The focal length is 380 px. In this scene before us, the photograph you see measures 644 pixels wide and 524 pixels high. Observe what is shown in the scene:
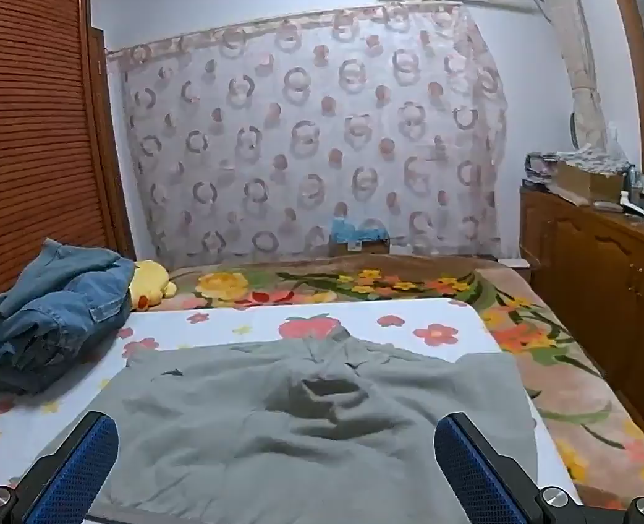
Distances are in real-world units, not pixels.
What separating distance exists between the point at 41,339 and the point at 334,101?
2.005 m

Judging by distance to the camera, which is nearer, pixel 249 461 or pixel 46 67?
pixel 249 461

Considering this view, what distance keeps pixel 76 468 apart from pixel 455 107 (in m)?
2.277

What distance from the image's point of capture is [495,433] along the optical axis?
0.261 meters

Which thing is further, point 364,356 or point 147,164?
point 147,164

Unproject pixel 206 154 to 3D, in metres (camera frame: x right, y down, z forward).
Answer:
(-0.675, -0.662, 2.180)

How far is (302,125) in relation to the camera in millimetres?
2101

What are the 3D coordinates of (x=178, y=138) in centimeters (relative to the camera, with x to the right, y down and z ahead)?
(-85.2, -77.7, 216.0)

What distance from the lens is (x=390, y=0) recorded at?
6.037ft

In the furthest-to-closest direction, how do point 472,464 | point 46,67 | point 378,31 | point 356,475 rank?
point 378,31
point 46,67
point 356,475
point 472,464

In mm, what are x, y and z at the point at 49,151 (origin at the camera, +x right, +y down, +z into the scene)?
(-879, -398, 998)

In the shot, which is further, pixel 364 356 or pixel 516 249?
pixel 516 249

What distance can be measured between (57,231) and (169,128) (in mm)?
1313

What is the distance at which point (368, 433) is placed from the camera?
28.1cm

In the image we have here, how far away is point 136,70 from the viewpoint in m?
2.039

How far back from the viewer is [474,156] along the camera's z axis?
203.0cm

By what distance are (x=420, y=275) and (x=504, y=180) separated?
114.3 centimetres

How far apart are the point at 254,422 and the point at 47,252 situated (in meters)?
0.456

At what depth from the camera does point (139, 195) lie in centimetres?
228.1

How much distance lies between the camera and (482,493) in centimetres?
7.5

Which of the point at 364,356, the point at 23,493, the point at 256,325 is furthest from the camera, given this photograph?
the point at 256,325

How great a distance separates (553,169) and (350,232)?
1.214 metres

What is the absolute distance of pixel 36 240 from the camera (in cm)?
94.2
